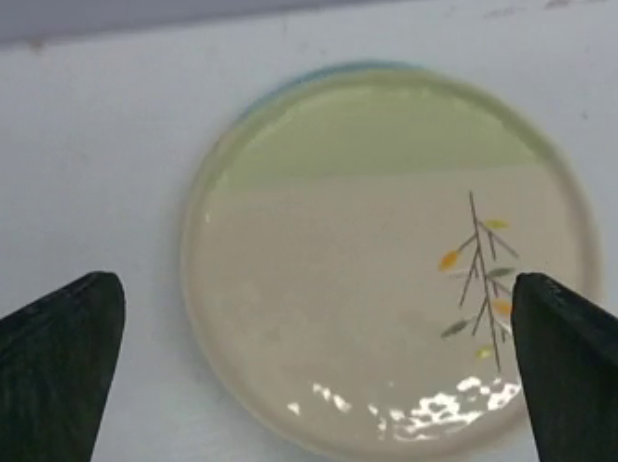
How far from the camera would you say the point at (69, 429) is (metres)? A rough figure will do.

Approximately 0.13 m

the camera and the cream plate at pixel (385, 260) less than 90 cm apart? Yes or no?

Yes

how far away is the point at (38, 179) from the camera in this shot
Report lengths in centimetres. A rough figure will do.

Approximately 45 cm

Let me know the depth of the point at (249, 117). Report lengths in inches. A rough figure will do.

Approximately 18 in

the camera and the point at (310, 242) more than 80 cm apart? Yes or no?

No

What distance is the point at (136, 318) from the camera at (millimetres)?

Approximately 411 mm

